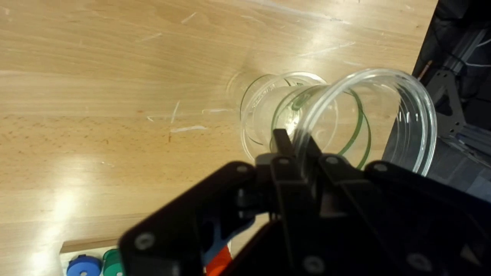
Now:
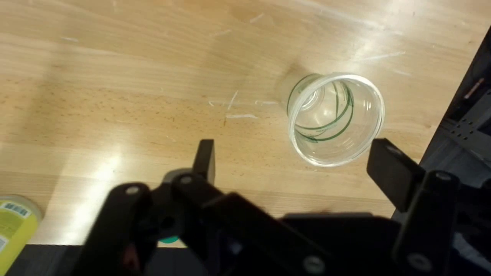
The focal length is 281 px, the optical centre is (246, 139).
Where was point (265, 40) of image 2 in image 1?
[203, 41]
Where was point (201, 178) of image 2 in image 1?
on the gripper
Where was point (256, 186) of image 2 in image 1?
hidden
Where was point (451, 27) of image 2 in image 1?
[397, 12]
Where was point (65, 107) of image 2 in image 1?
out of view
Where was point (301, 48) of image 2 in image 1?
[245, 47]
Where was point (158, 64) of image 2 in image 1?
[77, 80]
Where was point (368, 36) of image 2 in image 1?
[315, 29]
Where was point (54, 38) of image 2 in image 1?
out of view
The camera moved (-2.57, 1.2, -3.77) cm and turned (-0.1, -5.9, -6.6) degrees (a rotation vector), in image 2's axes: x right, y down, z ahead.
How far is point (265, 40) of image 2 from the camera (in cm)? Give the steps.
In image 1: (203, 41)
Lens distortion: small
With the camera's turn undone = (203, 41) rotated by (0.1, 5.9, 6.6) degrees = (244, 39)
Disparity in x = 244 - 265 = -21 px
Pixels from centre = 244 - 246 = -2 px
Depth = (focal length * move right - pixels from centre * move ahead) / disparity = (281 * (-2.57) - (-2) * (-3.77)) / (-21) = (-722.17 - 7.54) / (-21) = -729.71 / (-21) = 34.7 cm
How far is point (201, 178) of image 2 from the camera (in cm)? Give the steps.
In image 1: it moves with the camera, so can't triangulate
Estimated depth: about 11.3 cm
